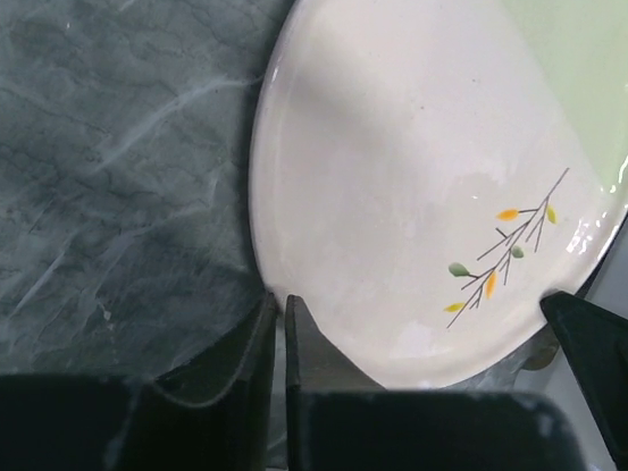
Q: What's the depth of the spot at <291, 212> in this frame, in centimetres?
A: It's about 14.9 cm away.
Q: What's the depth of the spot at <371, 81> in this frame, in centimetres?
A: It's about 14.9 cm away.
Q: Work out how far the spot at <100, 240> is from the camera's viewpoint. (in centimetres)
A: Approximately 12.3 cm.
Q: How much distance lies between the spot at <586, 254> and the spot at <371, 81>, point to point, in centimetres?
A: Close to 16.9 cm.
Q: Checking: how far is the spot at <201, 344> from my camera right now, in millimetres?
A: I'd estimate 157 mm.
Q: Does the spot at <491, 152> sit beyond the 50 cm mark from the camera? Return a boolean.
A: false
